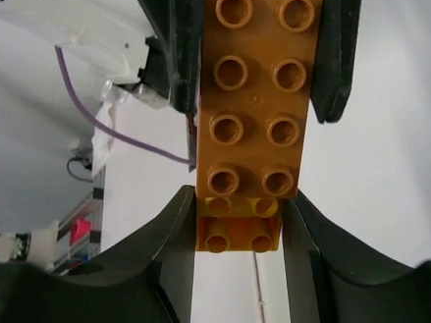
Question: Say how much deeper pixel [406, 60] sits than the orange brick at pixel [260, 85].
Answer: Around 248 millimeters, I think.

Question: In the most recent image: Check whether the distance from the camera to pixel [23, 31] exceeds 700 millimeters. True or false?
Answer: true

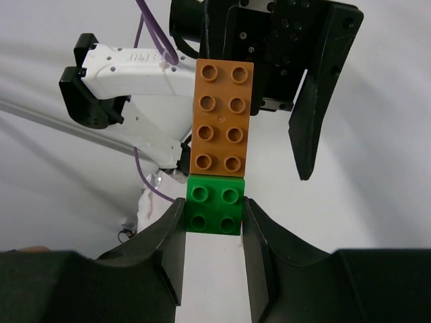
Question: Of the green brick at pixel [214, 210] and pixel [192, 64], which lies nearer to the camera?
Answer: Closer: the green brick at pixel [214, 210]

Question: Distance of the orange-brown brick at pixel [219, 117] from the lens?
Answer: Somewhere near 143 millimeters.

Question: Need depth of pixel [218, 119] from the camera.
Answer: 143 millimeters from the camera.

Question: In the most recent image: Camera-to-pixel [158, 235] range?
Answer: 91 millimeters.

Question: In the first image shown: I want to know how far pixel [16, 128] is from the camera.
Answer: It's about 1368 millimeters away.

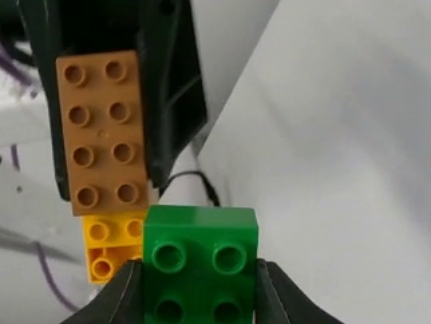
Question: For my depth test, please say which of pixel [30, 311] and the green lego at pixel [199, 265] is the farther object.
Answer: My answer is pixel [30, 311].

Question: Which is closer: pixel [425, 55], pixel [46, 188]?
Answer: Pretty sure it's pixel [425, 55].

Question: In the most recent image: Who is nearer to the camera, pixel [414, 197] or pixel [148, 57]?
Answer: Pixel [148, 57].

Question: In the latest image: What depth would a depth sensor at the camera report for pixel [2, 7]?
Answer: Looks like 335 millimeters.

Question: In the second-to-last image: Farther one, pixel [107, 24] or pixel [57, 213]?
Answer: Pixel [57, 213] is more distant.

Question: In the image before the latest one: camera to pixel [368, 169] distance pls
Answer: Somewhere near 392 millimeters.

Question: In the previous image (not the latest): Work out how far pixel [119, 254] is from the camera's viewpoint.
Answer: About 73 millimeters from the camera.

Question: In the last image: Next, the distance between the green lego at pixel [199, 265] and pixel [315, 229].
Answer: Close to 443 millimeters.

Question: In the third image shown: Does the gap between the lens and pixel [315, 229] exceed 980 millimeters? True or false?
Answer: false

